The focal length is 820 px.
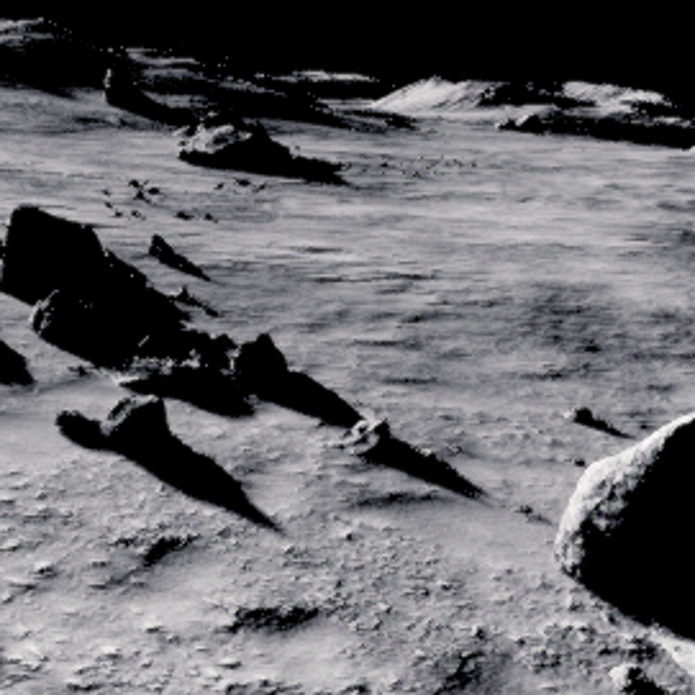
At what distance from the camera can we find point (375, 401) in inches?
390

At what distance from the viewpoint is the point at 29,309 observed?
39.1 ft

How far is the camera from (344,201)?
33.9 metres

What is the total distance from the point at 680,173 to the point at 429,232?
141ft

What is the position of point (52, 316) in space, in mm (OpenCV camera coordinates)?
(-3846, -394, 10375)

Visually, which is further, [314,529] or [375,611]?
[314,529]

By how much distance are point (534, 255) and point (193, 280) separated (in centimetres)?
1163

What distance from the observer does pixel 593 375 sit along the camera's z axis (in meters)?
12.8

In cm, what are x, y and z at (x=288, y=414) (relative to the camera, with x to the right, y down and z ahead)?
(-67, 75, 889)

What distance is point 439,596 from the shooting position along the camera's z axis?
553cm

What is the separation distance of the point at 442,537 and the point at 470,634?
1382 mm

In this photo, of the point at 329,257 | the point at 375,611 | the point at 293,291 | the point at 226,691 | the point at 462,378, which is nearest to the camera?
the point at 226,691

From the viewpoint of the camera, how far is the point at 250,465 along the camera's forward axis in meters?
7.22

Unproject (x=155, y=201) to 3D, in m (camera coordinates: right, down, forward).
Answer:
(-6.18, -4.50, 26.29)

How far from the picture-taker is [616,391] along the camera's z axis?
12.1 meters

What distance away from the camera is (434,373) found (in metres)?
11.7

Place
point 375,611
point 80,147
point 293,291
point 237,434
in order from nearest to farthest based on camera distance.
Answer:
point 375,611 → point 237,434 → point 293,291 → point 80,147

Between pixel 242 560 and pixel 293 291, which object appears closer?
pixel 242 560

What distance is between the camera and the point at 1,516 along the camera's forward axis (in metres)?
5.43

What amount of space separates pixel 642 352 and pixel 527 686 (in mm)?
10794

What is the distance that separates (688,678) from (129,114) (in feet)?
231

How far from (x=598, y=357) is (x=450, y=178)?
3475cm

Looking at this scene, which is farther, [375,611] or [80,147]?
[80,147]
